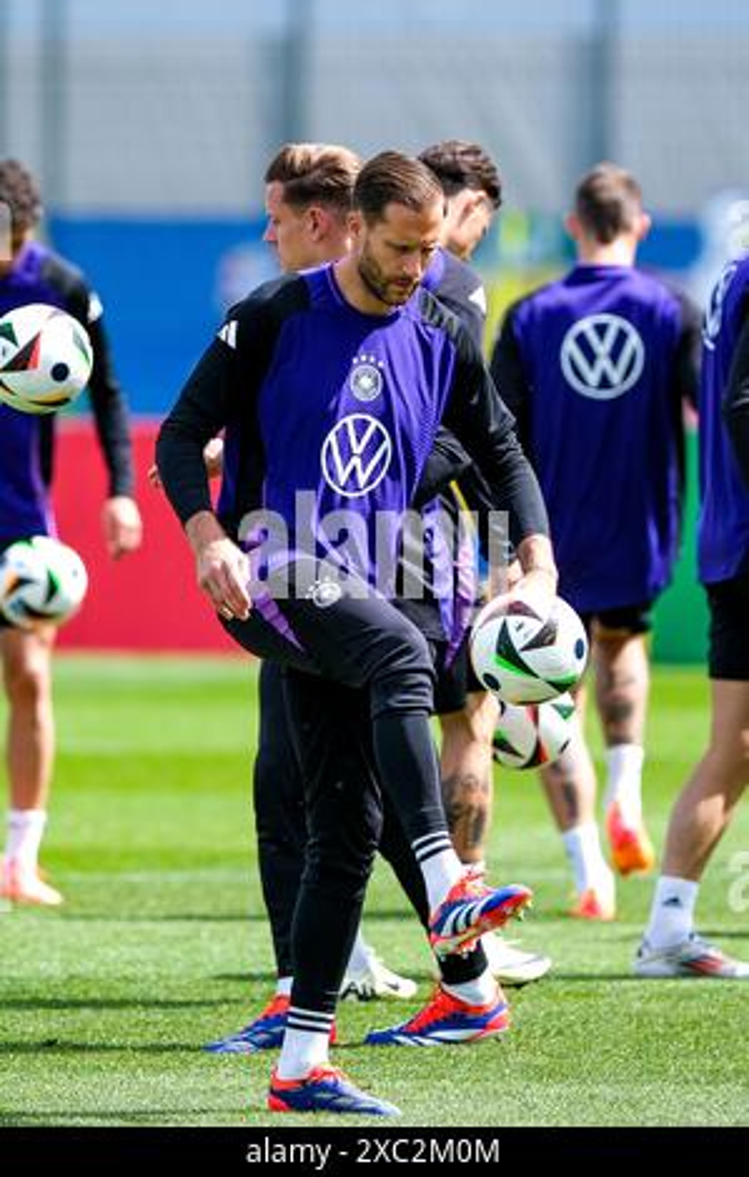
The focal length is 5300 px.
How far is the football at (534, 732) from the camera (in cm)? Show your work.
Edge pixels: (493, 732), (572, 732)
True size ≈ 22.6 cm
Size in the image = 572 - 493 = 79 px
Depth = focal length · true size / size in the image = 5300 · 22.6 / 79 = 1516.2 cm
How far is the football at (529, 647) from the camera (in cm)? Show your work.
Edge pixels: (469, 647), (588, 647)
True size ≈ 27.9 cm
Size in the image = 588 - 469 = 119 px
Depth = focal length · true size / size in the image = 5300 · 27.9 / 119 = 1242.6 cm
